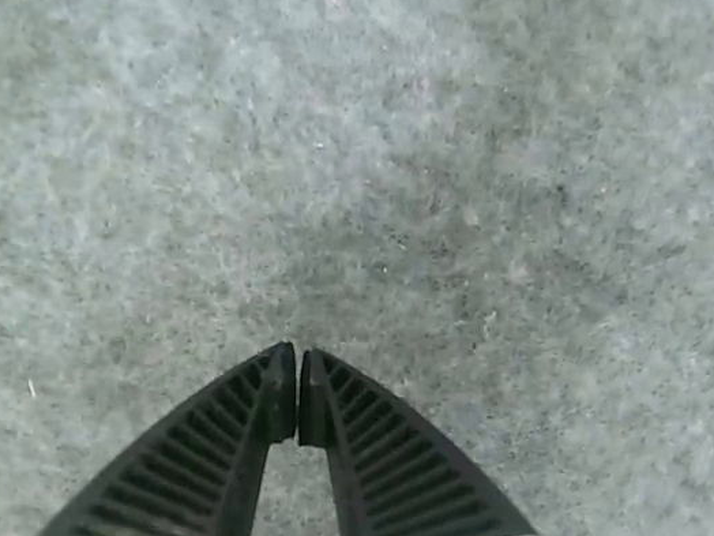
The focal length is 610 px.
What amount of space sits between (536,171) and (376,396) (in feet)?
0.23

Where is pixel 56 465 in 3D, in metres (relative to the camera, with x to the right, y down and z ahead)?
(-0.069, 0.045, 0.140)

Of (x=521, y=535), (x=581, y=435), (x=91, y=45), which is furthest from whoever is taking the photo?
(x=581, y=435)

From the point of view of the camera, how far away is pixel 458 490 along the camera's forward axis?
0.297 ft

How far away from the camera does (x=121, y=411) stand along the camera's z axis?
14.1 cm

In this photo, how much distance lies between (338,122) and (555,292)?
0.07m

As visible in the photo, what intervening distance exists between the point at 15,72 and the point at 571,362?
0.14 meters

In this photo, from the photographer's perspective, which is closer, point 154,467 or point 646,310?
point 154,467

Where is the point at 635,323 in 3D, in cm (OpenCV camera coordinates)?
(7.0, 1.4, 15.6)

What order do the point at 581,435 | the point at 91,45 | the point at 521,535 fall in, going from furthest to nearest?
the point at 581,435 → the point at 91,45 → the point at 521,535

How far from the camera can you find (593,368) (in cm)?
15.5

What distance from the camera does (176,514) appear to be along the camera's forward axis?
3.29 inches

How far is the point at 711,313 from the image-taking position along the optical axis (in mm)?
158

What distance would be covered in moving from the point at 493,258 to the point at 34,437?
114 millimetres

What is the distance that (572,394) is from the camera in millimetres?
155

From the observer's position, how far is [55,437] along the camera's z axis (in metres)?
0.14

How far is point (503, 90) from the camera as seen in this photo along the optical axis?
0.15 metres

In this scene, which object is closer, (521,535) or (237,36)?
(521,535)

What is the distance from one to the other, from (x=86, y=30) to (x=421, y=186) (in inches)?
3.25

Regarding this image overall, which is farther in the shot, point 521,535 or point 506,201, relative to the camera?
point 506,201

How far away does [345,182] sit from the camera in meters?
0.14

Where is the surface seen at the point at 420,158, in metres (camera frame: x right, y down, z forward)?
(0.015, -0.026, 0.146)

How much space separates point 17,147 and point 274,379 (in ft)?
0.26
